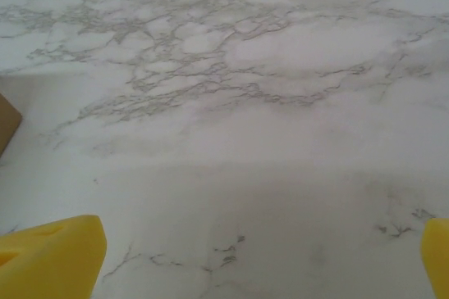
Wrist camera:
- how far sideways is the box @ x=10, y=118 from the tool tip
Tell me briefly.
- Should be 159 mm to the left.
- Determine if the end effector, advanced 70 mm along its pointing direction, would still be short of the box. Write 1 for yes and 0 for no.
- 1
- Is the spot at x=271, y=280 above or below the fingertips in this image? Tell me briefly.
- The spot at x=271, y=280 appears below the fingertips in the image.
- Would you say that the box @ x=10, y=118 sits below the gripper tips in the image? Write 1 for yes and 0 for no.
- 0.
